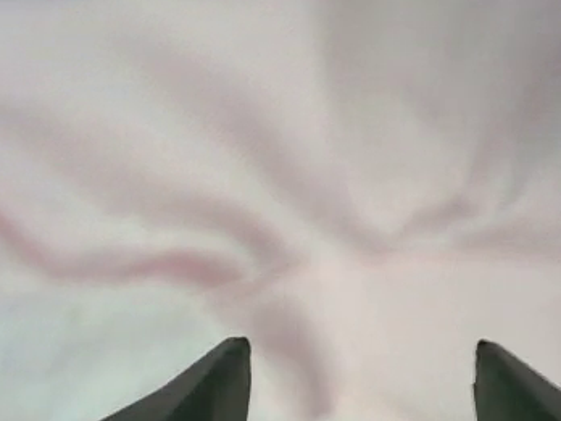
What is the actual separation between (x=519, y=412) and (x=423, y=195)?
0.363 feet

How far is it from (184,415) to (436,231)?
0.422 ft

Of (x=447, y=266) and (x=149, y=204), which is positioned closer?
(x=447, y=266)

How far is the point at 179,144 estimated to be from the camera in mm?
236

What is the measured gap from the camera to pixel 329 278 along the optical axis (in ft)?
0.769

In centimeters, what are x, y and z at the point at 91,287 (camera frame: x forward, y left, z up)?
(29.6, 8.4, -3.6)

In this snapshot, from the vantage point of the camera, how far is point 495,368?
119 millimetres

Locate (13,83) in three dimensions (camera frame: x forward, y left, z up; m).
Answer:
(0.257, 0.099, 0.047)

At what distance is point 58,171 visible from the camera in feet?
0.884

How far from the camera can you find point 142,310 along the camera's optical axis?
289 mm

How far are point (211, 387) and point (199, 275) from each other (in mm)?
152

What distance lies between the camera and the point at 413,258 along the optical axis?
0.214 meters

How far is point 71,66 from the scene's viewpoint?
24.1cm

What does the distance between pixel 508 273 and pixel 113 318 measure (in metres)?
0.184

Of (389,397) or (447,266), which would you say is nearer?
(447,266)

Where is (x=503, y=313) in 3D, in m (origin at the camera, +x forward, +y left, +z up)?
(0.208, -0.077, -0.035)

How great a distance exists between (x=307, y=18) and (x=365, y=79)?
2.4 cm

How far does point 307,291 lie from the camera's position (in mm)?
242

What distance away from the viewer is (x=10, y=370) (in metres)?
0.361

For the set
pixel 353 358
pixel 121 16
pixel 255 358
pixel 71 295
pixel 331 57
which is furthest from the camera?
pixel 71 295

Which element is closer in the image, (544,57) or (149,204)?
(544,57)

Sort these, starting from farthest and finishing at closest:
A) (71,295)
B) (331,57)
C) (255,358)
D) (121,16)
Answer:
1. (71,295)
2. (255,358)
3. (121,16)
4. (331,57)

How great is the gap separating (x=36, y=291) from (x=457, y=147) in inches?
8.59
